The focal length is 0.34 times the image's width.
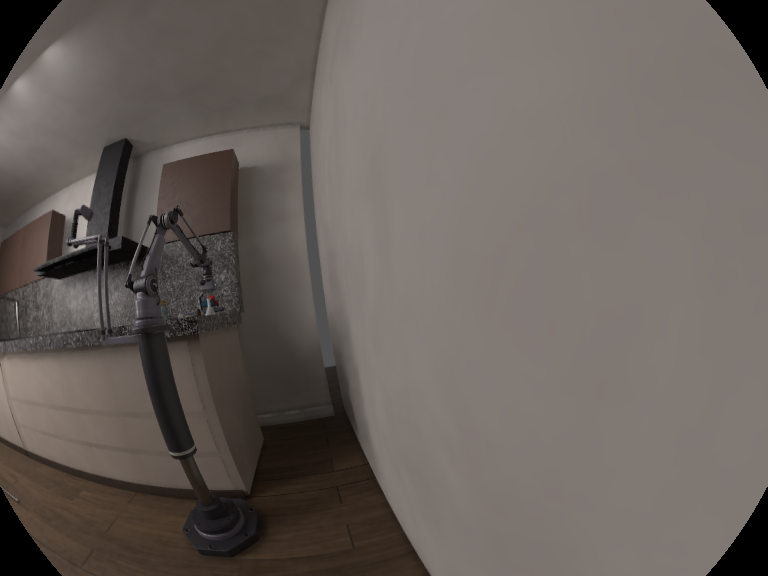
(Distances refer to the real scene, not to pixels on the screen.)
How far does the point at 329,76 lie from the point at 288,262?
1.411m

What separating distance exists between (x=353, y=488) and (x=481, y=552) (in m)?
0.988

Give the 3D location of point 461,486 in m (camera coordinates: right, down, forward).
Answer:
(0.111, 0.284, 0.285)

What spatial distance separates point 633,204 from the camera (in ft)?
0.278

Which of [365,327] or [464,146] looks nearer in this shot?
[464,146]

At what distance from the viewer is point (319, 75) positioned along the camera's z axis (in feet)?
4.015

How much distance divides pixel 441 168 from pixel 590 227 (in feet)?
0.591

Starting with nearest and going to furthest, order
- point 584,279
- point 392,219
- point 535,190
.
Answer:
point 584,279 < point 535,190 < point 392,219

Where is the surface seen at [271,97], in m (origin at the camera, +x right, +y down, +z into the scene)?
(-0.920, -1.558, 1.591)

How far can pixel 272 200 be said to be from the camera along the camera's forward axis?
1.950m

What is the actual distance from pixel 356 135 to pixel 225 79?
172.5 centimetres

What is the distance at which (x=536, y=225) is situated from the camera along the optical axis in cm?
15.6

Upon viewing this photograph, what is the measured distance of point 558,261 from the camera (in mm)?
143

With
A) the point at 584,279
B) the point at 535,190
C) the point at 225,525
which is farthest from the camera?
the point at 225,525

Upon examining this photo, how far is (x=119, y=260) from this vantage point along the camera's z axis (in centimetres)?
120.3

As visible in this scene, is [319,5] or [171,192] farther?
[171,192]

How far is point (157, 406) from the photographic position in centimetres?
57.5

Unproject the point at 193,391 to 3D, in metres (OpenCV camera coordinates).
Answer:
(-0.822, 0.447, 0.852)

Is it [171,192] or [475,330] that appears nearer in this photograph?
[475,330]

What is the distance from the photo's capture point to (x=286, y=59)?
1.237 meters

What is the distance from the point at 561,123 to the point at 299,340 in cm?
205.1

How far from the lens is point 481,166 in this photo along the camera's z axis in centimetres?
19.8

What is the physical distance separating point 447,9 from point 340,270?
954 mm
